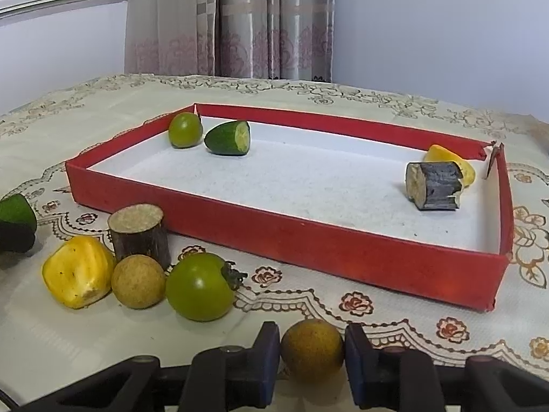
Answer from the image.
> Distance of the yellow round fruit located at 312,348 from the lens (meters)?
Its depth is about 0.128 m.
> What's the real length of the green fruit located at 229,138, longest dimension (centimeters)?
Around 4.2 cm, longest side.
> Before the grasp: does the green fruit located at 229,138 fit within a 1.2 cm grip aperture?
nope
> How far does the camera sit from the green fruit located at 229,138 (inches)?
About 13.7 in from the camera.
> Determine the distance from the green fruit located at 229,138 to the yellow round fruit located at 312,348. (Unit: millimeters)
About 261 mm, straight-line.
